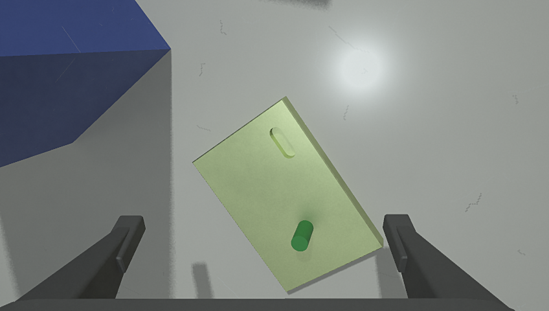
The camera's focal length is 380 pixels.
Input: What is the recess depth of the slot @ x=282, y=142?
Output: 4 millimeters
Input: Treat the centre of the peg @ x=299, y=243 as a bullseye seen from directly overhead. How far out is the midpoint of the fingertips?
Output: 23 millimeters
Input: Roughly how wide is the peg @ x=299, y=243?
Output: 8 millimeters
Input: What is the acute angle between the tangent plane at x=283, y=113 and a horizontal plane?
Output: 0°
